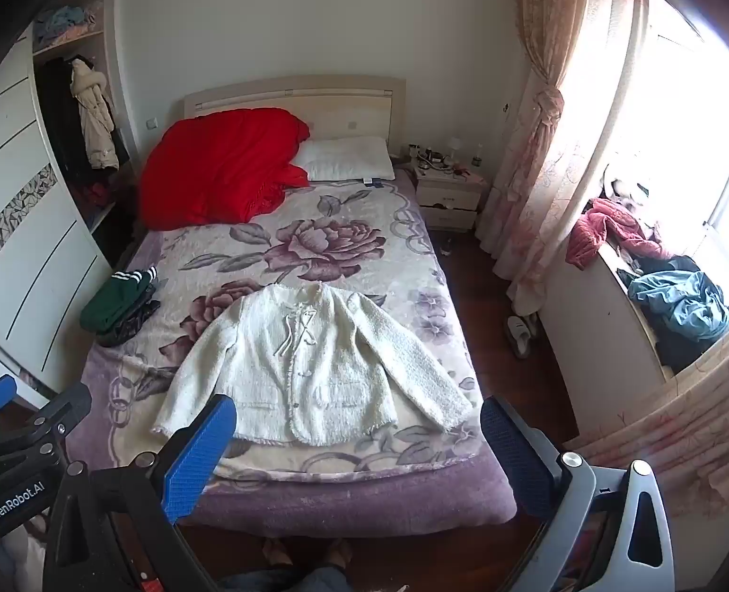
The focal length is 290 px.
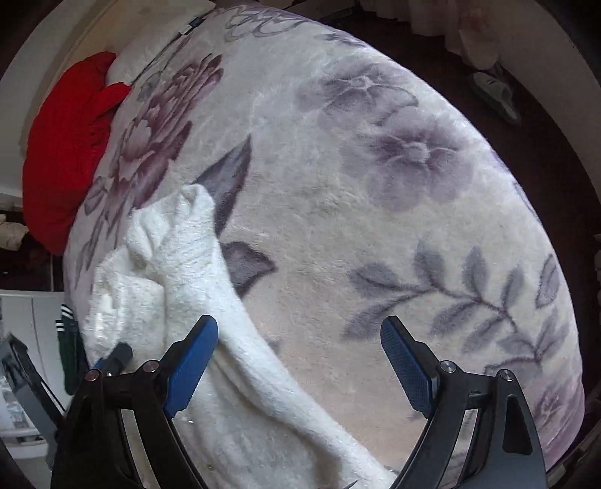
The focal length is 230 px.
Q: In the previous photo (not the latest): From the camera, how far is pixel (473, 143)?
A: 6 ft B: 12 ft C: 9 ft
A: A
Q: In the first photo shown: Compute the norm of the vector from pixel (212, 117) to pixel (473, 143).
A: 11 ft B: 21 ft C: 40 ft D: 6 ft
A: D
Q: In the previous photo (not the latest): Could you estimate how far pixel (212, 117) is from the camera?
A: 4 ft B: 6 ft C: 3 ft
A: A
